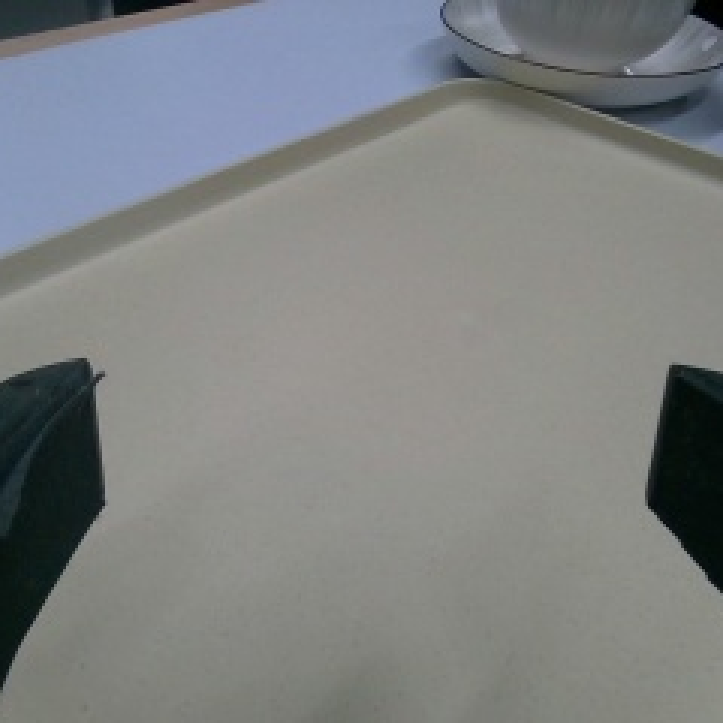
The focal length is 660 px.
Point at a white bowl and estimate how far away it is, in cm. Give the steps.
Location: (573, 34)
Endpoints: (513, 36), (670, 36)
Size in the image = 670 − 513 = 157 px
Physical size ≈ 8.5 cm
Depth = focal length × physical size ÷ size in the image = 660 × 8.5 ÷ 157 = 35.7 cm
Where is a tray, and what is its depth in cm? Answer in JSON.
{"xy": [387, 320], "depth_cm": 23.4}
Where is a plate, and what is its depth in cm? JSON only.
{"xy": [634, 85], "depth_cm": 35.3}
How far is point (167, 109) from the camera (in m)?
0.361
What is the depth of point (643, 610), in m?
0.159
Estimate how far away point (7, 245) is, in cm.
25.8
